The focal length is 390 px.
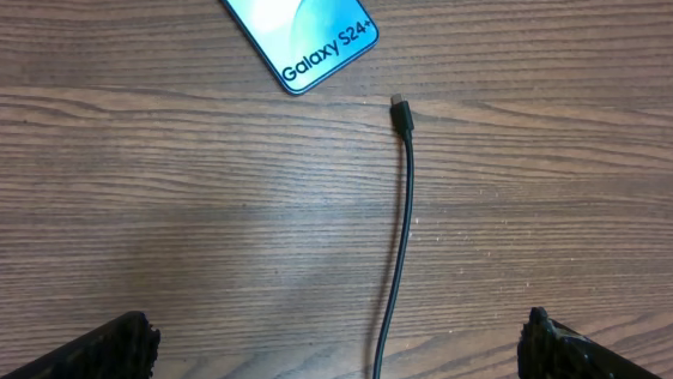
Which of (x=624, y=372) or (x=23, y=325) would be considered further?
(x=23, y=325)

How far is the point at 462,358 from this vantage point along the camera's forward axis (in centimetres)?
26.9

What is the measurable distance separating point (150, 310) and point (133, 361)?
0.161 metres

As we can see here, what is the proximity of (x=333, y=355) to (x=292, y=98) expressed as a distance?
6.66 inches

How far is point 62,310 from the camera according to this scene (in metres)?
0.223

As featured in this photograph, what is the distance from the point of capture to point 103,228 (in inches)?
9.04

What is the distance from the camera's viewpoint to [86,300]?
0.740 ft

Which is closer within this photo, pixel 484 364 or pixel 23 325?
pixel 23 325

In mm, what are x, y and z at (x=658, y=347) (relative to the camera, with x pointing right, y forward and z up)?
(257, 302, -126)

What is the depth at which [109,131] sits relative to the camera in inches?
9.19

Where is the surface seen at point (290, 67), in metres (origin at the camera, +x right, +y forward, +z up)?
(-0.029, 0.249, 0.077)

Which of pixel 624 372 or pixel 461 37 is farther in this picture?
pixel 461 37

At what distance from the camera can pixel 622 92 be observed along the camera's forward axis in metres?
0.309

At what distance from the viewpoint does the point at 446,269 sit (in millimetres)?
270

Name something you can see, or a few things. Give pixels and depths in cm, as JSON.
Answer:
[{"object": "phone", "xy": [299, 28], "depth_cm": 25.1}, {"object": "charger", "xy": [404, 238], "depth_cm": 25.8}]

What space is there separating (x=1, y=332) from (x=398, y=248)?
23.5 centimetres

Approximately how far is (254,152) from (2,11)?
16.2cm

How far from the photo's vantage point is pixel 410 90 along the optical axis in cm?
27.3
